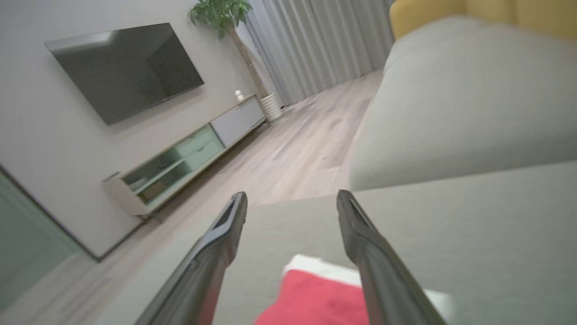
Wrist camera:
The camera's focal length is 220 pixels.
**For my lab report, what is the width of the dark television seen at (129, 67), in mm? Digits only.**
732

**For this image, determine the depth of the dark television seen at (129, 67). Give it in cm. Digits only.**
201.0

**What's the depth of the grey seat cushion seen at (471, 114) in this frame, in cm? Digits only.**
43.5

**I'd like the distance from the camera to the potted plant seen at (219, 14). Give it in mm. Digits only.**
2700

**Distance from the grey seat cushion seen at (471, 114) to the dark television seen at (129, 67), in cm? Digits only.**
259.7

